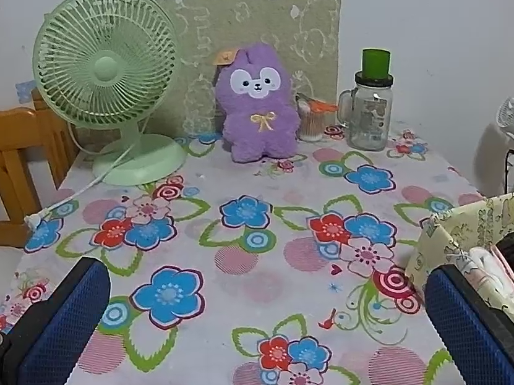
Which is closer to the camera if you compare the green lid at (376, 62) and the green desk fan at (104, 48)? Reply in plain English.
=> The green desk fan is closer.
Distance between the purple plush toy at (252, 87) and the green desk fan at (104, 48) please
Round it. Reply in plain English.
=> That's roughly 11 in.
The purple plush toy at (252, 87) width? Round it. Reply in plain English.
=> The purple plush toy at (252, 87): about 5 in.
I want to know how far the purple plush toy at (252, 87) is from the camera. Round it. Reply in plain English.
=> 27 in, roughly.
